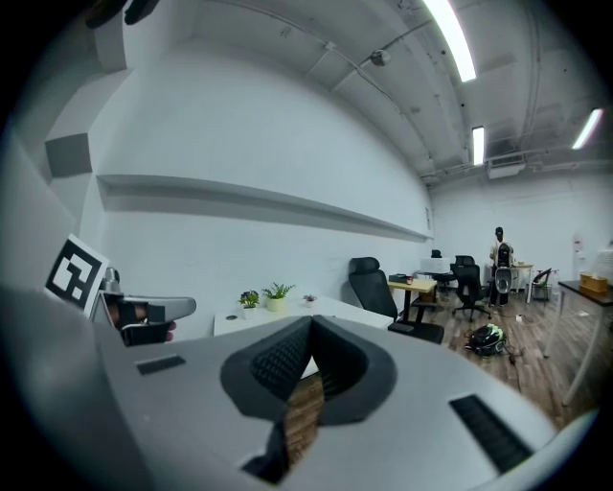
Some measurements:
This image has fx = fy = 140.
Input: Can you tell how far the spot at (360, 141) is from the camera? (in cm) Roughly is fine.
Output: approx. 149 cm
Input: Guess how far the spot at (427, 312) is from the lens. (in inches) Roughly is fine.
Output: approx. 84 in
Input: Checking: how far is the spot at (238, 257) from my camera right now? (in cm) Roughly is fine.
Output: approx. 84 cm
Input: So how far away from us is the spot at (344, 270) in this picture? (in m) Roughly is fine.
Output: approx. 1.36 m
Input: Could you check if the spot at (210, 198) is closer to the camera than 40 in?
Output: yes
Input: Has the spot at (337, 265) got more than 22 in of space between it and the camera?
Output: yes
